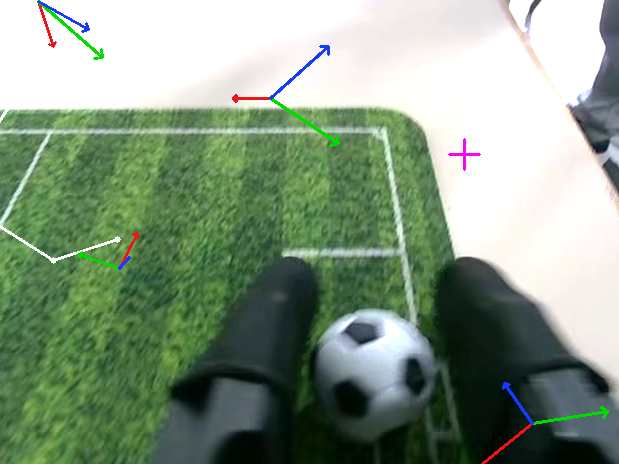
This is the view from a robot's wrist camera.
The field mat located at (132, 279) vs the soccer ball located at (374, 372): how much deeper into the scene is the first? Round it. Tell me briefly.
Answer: I'd say 0.04 m.
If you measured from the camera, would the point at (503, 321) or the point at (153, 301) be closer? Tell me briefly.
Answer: That's the point at (503, 321).
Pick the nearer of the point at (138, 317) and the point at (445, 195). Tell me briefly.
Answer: Should be the point at (138, 317).
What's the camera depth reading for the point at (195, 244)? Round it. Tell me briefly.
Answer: It's 0.13 m away.
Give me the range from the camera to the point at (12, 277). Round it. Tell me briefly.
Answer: Roughly 0.12 m from the viewpoint.
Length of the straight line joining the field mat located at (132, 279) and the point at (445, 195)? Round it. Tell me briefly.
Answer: Roughly 0.09 m.
